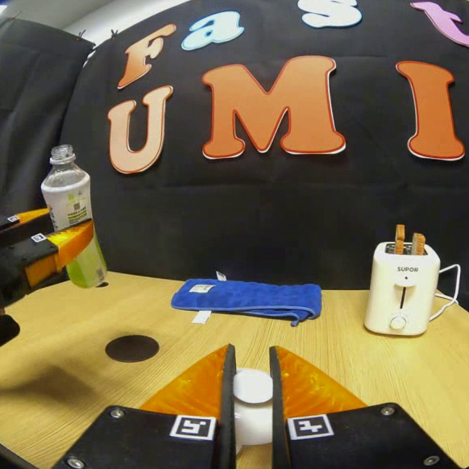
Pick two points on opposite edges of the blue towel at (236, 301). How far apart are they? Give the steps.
Real size ≈ 34.1 cm
Edges: (172, 298), (320, 305)
Size in pixels = sqrt((320 - 172)^2 + (305 - 298)^2) = 148 px
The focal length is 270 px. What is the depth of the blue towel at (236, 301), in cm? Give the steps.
Depth = focal length * real size / size in pixels = 270 * 34.1 / 148 = 62.2 cm
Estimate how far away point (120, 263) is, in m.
0.845
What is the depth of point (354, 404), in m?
0.080
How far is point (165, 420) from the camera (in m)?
0.068
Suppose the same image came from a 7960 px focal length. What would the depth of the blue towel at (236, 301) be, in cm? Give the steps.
Depth = focal length * real size / size in pixels = 7960 * 34.1 / 148 = 1834.0 cm
